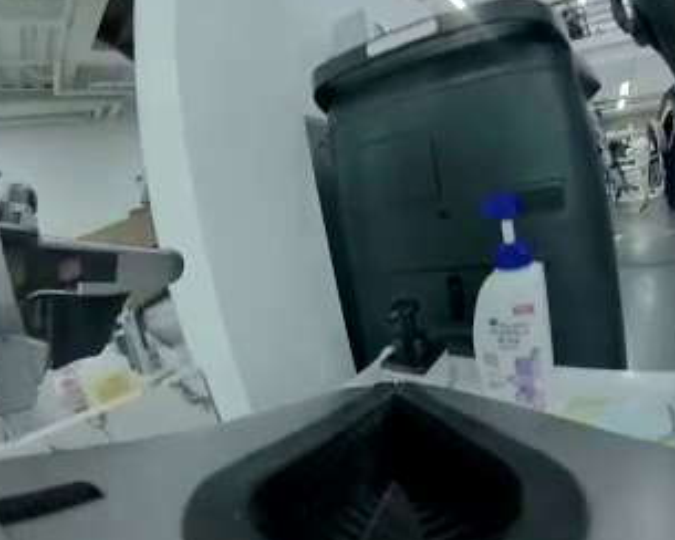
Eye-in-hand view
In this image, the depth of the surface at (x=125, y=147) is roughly 3498 mm.
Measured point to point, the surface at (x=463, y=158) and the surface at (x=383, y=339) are 424 mm apart.
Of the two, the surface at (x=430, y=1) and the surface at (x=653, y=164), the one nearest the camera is the surface at (x=653, y=164).
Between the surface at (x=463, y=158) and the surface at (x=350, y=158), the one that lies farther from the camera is the surface at (x=350, y=158).
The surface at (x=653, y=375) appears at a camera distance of 282 mm.
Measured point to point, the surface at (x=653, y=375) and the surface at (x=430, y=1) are 6010 mm apart.
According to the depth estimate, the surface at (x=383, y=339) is 739 mm from the camera.
